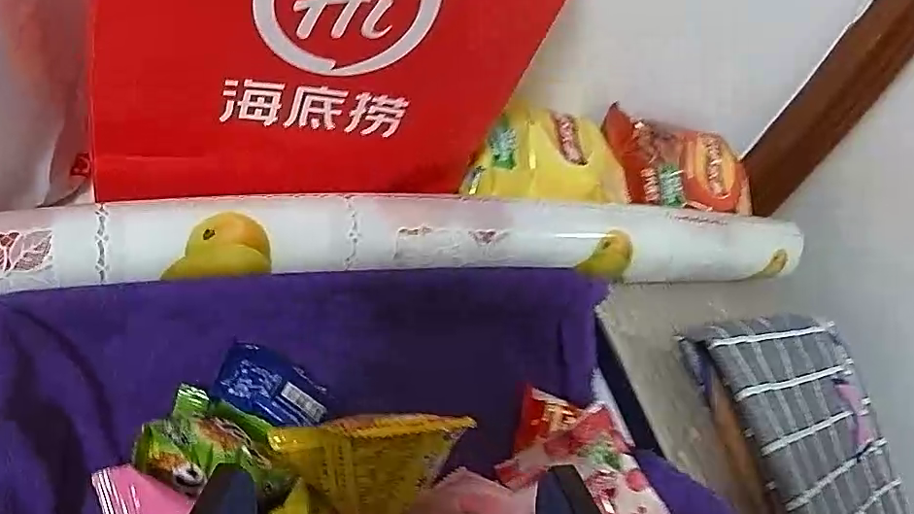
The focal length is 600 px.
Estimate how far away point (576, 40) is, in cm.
42.6
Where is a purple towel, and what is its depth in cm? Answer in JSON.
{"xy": [68, 370], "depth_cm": 23.9}
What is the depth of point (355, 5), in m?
0.237
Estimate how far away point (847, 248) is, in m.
0.540
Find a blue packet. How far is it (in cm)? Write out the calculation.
Location: (262, 384)
Edges: (222, 365), (328, 413)
Size in the image = √((328 - 222)² + (413 - 365)²) = 116 px
Actual size ≈ 5.5 cm
Distance from the camera = focal length × actual size / size in the image = 600 × 5.5 / 116 = 28.4 cm
